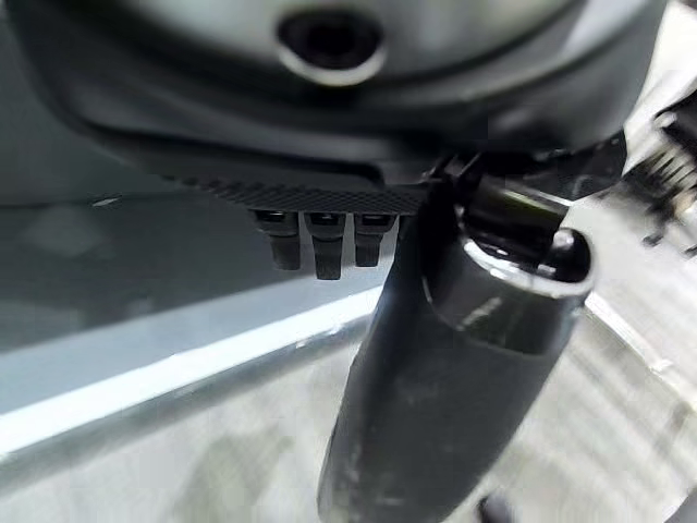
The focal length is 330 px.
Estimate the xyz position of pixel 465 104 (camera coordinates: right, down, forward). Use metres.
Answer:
(0.015, -0.026, 0.050)

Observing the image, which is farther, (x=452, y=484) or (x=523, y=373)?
(x=452, y=484)

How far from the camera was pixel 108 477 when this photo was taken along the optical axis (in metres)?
0.43

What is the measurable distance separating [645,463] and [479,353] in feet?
3.09

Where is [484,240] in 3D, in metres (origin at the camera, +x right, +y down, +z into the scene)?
(0.022, -0.006, 0.061)

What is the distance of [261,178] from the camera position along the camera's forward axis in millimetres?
67

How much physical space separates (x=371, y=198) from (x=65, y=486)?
57.5cm

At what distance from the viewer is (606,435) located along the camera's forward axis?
0.71m

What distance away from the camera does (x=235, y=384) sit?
21.62 inches

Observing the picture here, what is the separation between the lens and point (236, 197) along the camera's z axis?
0.250 feet

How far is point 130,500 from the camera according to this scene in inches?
16.67

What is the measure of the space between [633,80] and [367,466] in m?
0.10

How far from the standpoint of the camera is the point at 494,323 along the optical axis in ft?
0.20

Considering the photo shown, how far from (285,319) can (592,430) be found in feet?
2.31

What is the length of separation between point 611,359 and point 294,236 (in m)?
1.03

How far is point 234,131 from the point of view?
0.05m

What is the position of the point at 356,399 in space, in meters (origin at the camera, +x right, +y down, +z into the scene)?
(-0.002, 0.033, 0.088)

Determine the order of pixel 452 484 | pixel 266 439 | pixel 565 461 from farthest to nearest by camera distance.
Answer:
pixel 565 461 > pixel 266 439 > pixel 452 484

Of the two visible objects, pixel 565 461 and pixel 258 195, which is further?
pixel 565 461

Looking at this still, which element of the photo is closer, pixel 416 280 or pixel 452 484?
pixel 416 280

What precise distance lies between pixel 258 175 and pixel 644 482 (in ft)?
3.13

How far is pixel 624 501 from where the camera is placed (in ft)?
2.06

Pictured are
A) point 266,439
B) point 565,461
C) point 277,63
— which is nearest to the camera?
point 277,63
